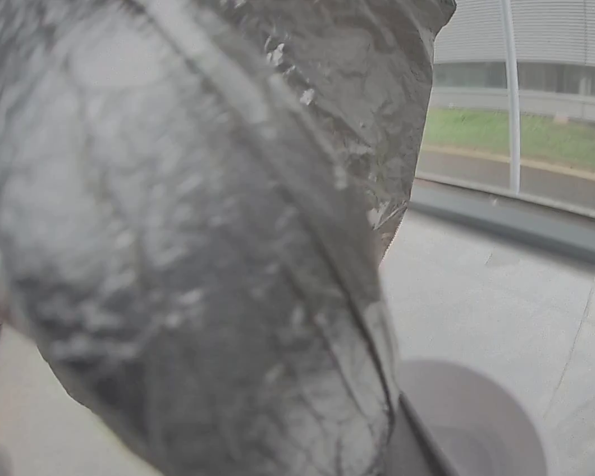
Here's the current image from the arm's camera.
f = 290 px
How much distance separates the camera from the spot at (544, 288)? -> 41.0 cm.
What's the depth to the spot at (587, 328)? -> 32.0 cm.
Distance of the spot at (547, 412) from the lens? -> 28.8 cm.
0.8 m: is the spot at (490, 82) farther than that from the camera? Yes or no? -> No.
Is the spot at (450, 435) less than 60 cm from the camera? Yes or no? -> Yes.
